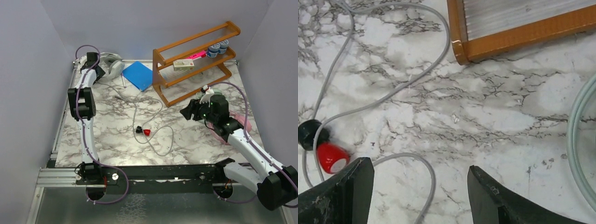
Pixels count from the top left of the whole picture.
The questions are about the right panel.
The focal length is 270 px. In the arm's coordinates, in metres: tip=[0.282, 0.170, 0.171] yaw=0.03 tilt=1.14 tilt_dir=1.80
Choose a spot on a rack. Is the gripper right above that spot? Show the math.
Rack: at (550, 30)
Going straight down, the gripper lands at: (482, 185)
Offset right in the image ~ 0.083 m
Offset up in the image ~ 0.145 m
Image right, in the arm's axes = (cos(yaw), sin(yaw)) = (cos(0.03), sin(0.03)) = (1.000, 0.030)
Image up, in the arm's axes = (-sin(yaw), cos(yaw)) = (-0.030, 1.000)
Move = offset right * image right + offset up * image up = 0.083 * (1.000, 0.030) + 0.145 * (-0.030, 1.000) = (0.079, 0.147) m
New position = tip + move = (0.282, 0.170) + (0.079, 0.147) = (0.361, 0.317) m
Distance to move = sqrt(0.079**2 + 0.147**2) = 0.167 m
Lined up (within 0.02 m)? 0.167 >= 0.02, so no
